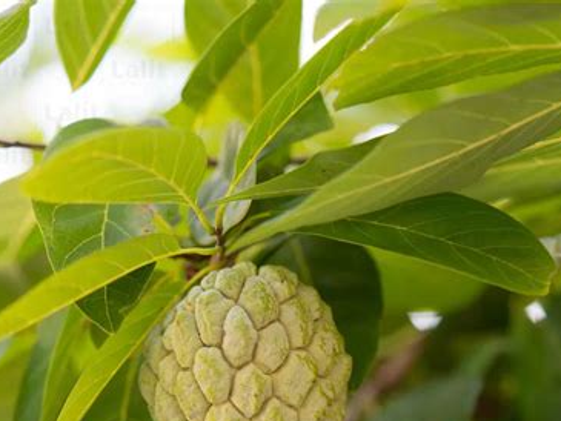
In this image, the depth of the dark green leaf at pixel 455,240 is roughly 58.8 cm.
Seen from the camera, the large green leaf at pixel 66,291 lies at a depth of 53.9 cm.
The z-distance from the camera to the green leaf at pixel 452,146 is 53.9 cm.
